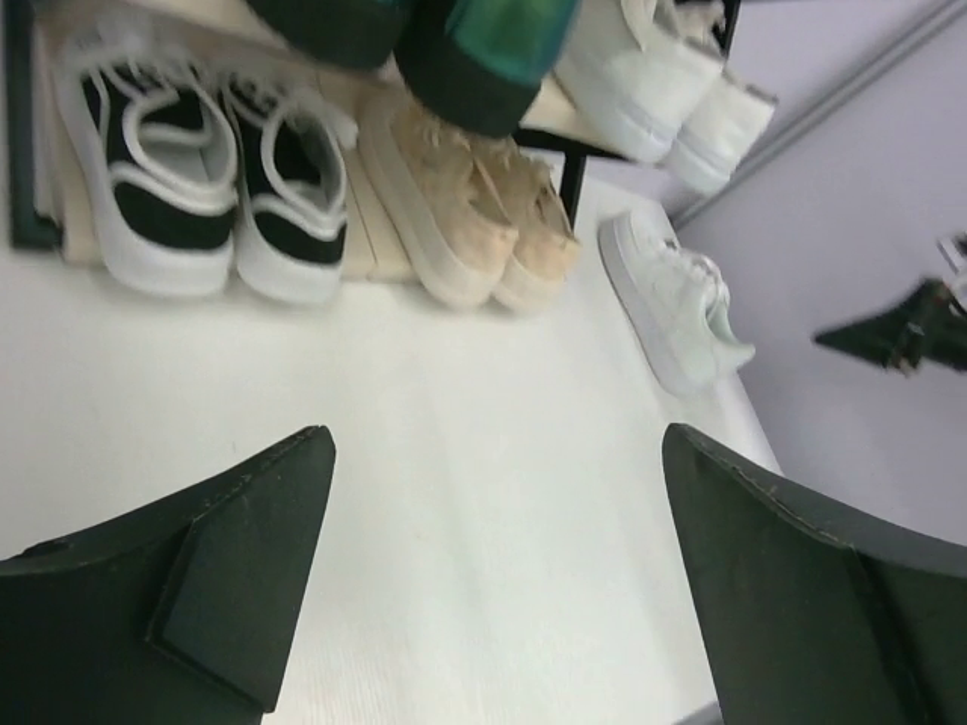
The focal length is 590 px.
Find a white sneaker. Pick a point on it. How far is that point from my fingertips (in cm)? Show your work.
Where the fingertips would meet: pixel (494, 439), depth: about 14.9 cm
White sneaker: pixel (673, 293), depth: about 74.3 cm
Ahead = object depth - fingertip depth = 74.3 - 14.9 = 59.4 cm
Right of the fingertips: about 22.9 cm
Down from the fingertips: about -10.7 cm
Total distance = sqrt(ahead^2 + right^2 + down^2) = sqrt(59.4^2 + 22.9^2 + (-10.7)^2) = 64.6 cm
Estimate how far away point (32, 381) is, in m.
0.35
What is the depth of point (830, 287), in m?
0.87
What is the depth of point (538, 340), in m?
0.65
